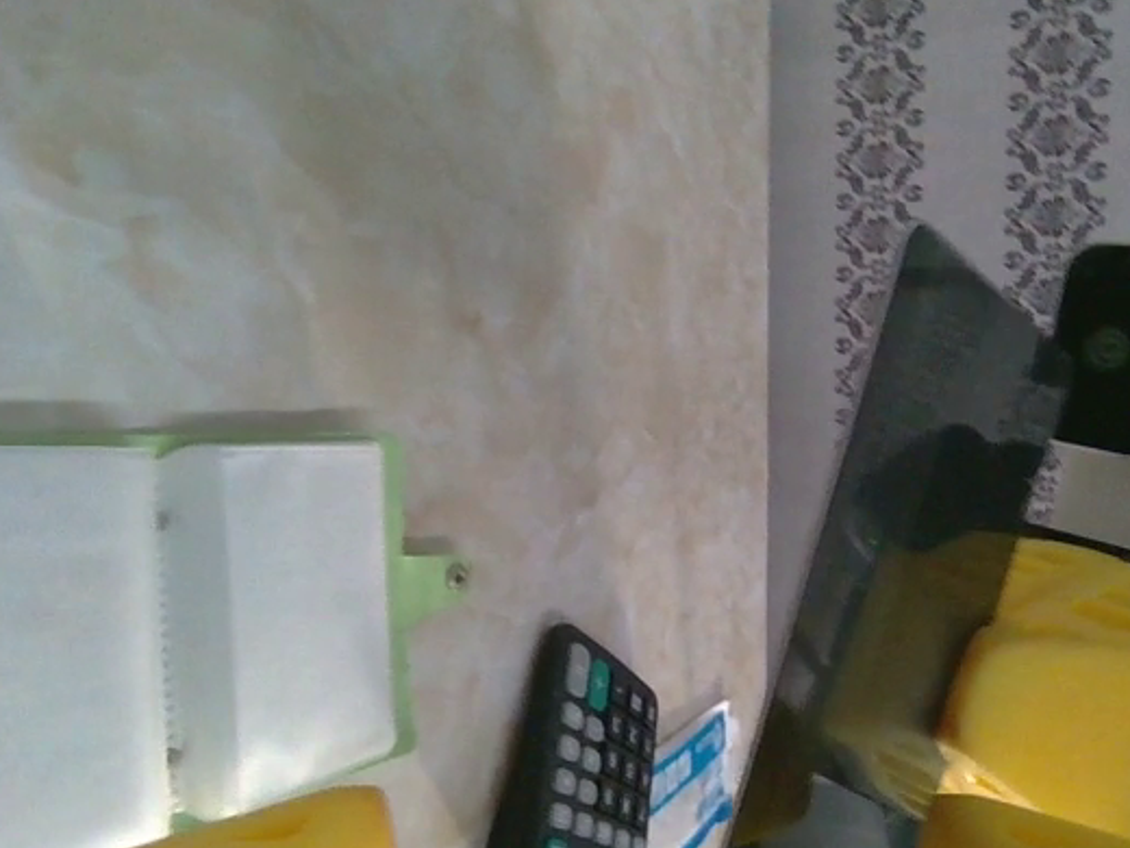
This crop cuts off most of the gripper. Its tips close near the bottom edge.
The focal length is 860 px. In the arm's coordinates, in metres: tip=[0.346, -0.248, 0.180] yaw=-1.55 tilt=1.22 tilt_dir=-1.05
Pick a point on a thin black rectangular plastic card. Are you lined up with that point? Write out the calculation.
Thin black rectangular plastic card: pixel (892, 625)
Where the gripper would land, going straight down: (655, 834)
Offset right in the picture: about 0.008 m
Offset up in the picture: about 0.023 m
Picture right, in the arm's axes = (cos(yaw), sin(yaw)) = (cos(-1.55), sin(-1.55)) = (0.021, -1.000)
Picture up, in the arm's axes = (-sin(yaw), cos(yaw)) = (1.000, 0.021)
Move = offset right * picture right + offset up * picture up = 0.008 * (0.021, -1.000) + 0.023 * (1.000, 0.021) = (0.023, -0.008) m
New position = tip + move = (0.346, -0.248) + (0.023, -0.008) = (0.369, -0.256) m
Length of the move = sqrt(0.023^2 + (-0.008)^2) = 0.024 m
Lined up (within 0.02 m)? 0.024 >= 0.02, so no
